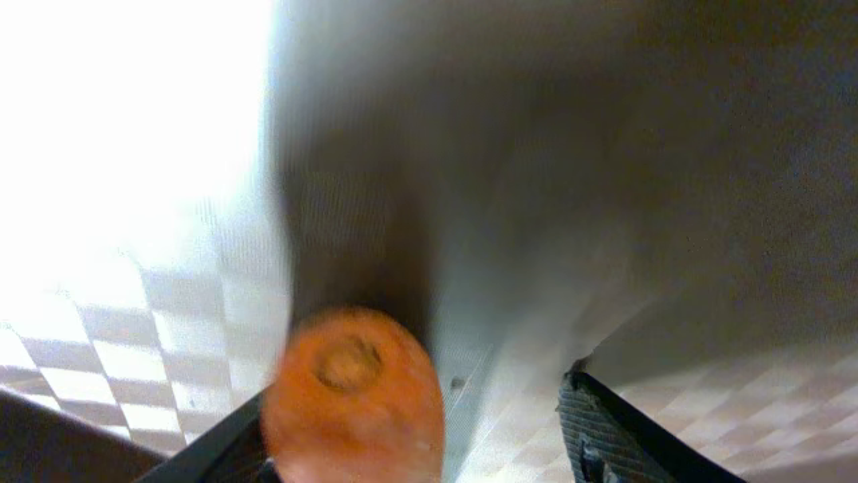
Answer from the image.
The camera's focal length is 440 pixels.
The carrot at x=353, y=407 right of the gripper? no
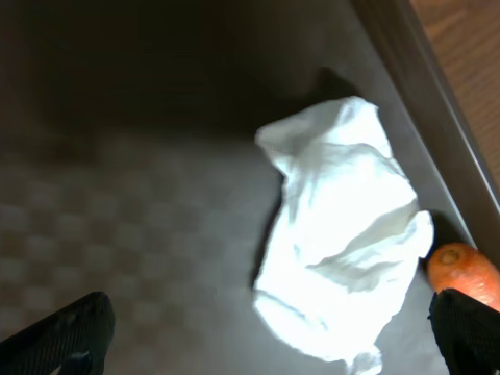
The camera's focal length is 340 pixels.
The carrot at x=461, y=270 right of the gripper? yes
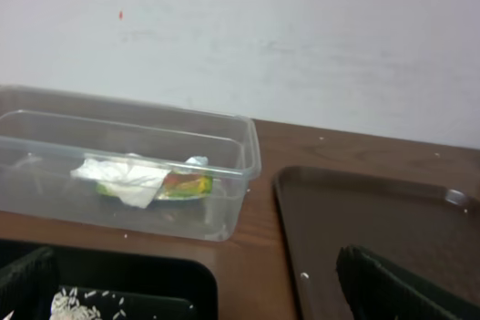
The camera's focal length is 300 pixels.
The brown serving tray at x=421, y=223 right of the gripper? yes
